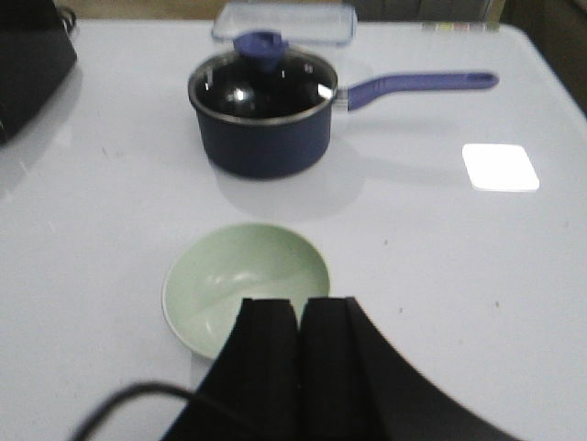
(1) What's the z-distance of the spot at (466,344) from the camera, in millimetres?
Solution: I'd estimate 392 mm.
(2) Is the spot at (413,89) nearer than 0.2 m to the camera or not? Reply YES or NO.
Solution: NO
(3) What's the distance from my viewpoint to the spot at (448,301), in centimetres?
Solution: Roughly 42.0 cm.
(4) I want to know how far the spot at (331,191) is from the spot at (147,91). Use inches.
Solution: Estimated: 13.2 in.
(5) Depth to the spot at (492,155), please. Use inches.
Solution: The depth is 22.3 in.
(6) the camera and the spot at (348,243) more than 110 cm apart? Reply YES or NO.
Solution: NO
